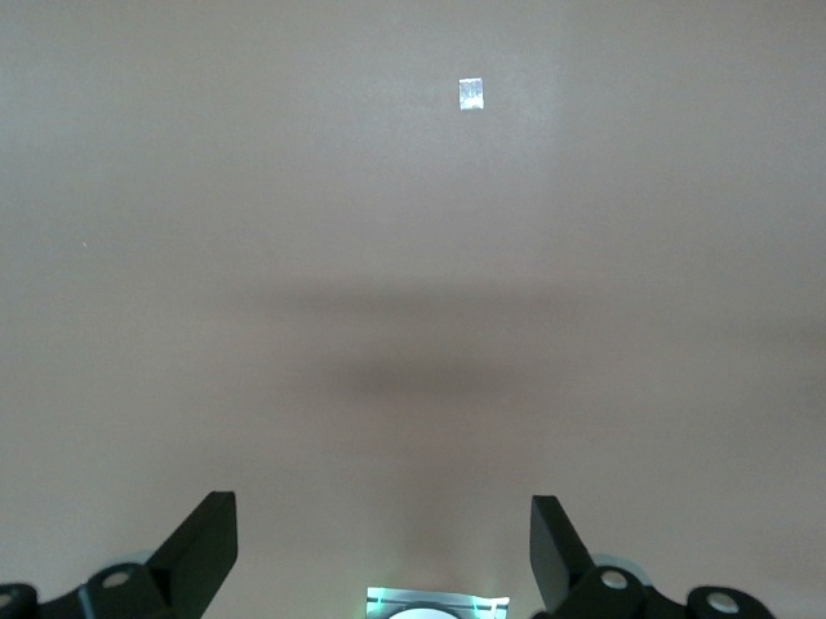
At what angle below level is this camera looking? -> 76°
